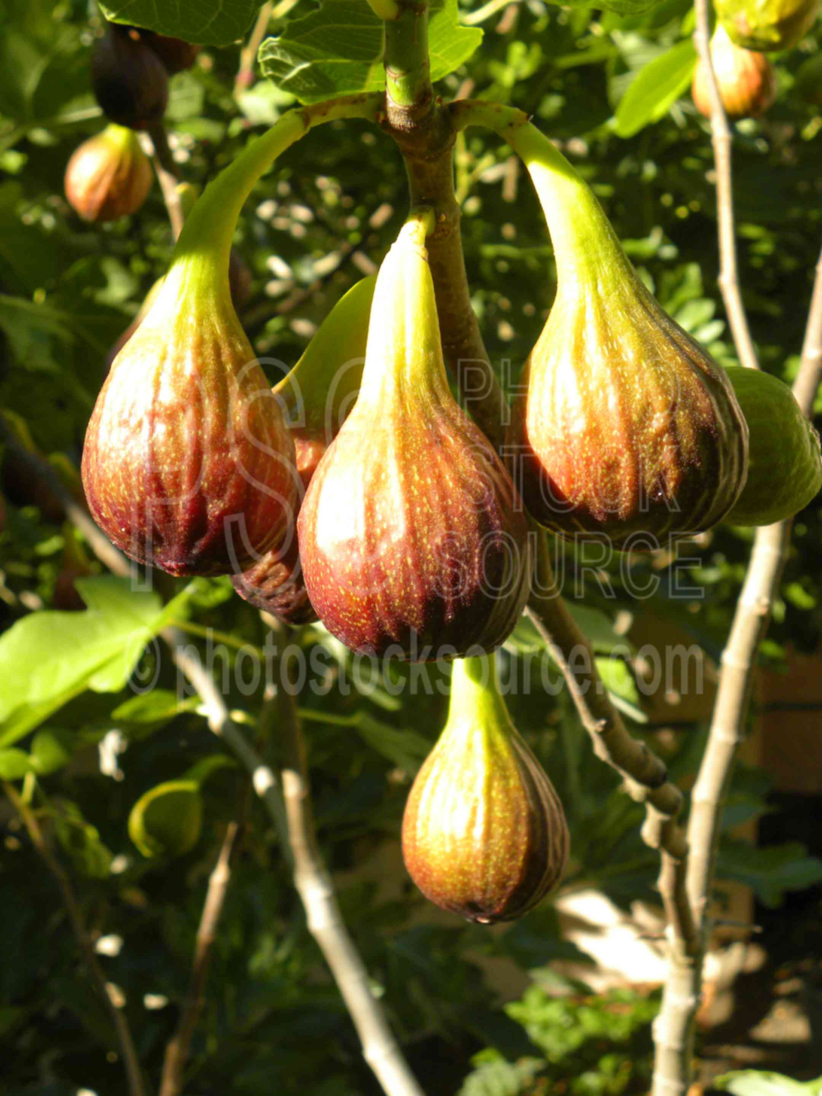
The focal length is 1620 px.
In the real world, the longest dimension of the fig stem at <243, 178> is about 1.9 in.
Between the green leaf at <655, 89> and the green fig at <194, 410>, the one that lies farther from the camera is the green leaf.
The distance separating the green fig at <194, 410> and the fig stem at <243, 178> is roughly 1.6 in.
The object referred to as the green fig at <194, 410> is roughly 3.2 in long.
